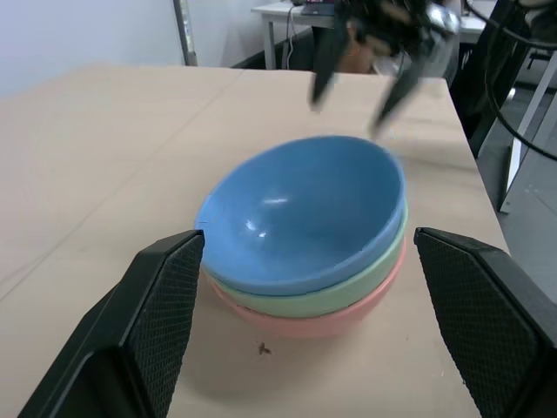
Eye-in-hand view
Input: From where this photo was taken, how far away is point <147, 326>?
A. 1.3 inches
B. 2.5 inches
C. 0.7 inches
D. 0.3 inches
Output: B. 2.5 inches
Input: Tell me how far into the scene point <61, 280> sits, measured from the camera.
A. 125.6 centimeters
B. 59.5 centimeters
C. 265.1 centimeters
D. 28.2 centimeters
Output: D. 28.2 centimeters
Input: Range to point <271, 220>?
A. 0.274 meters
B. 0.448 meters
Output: A. 0.274 meters
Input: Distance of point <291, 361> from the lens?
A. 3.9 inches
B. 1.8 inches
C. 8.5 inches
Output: C. 8.5 inches
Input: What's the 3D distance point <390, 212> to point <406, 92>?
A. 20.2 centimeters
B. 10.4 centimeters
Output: B. 10.4 centimeters
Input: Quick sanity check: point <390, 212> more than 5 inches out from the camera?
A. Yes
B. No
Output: A. Yes
